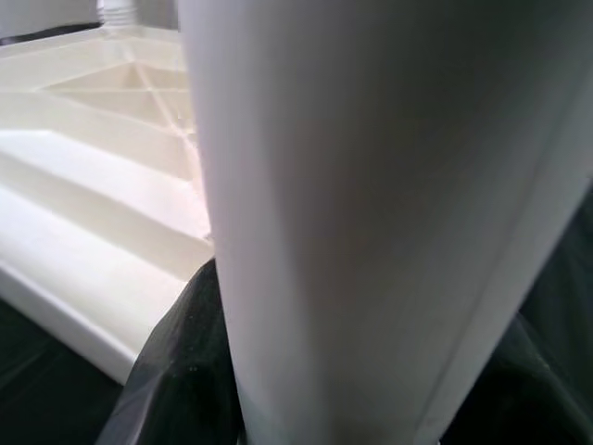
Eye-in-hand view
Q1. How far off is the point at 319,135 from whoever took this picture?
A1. 4.6 cm

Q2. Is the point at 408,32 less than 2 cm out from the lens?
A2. nope

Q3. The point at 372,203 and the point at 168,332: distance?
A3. 3.9 cm

